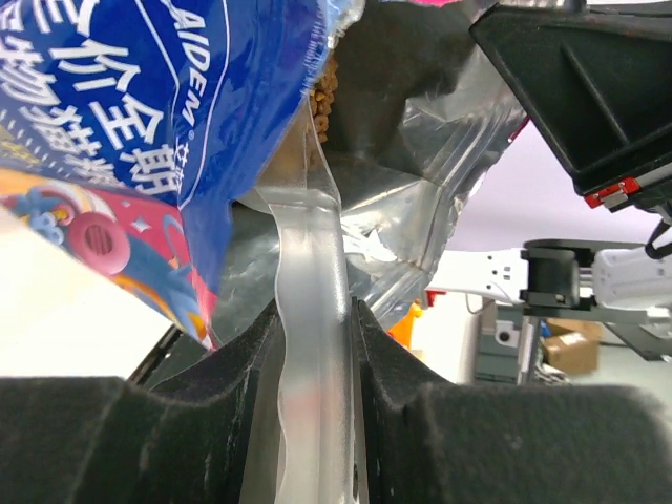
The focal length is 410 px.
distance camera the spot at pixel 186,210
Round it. 6 inches
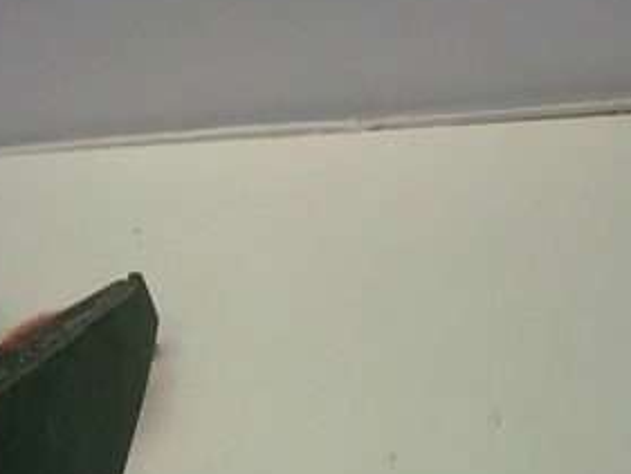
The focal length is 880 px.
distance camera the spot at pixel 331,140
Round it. 35 inches
